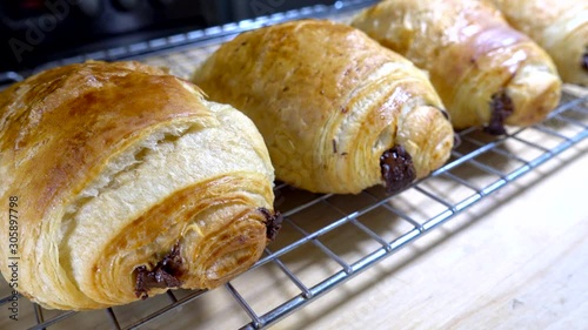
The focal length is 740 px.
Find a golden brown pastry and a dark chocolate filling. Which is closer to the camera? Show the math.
Golden brown pastry: at (331, 105), depth ~ 26.3 cm
Dark chocolate filling: at (160, 274), depth ~ 20.9 cm
Depths: 20.9 < 26.3
Closer: dark chocolate filling
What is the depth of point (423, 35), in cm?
31.9
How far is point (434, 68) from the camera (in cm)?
31.5
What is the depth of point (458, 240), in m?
0.268
